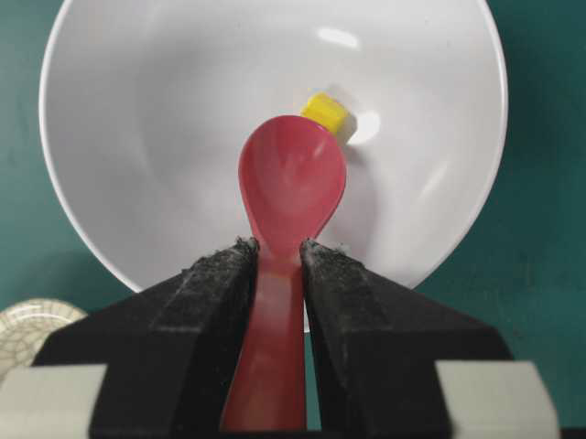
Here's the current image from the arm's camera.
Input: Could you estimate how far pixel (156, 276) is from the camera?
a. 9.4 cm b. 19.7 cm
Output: b
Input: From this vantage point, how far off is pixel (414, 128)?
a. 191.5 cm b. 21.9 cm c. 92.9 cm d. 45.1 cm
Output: b
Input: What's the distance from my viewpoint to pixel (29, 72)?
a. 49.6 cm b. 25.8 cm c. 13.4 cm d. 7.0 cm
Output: b
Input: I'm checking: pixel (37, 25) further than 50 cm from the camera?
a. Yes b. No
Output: b
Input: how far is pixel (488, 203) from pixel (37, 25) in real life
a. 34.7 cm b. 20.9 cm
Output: b
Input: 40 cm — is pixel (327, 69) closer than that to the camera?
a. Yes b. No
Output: a
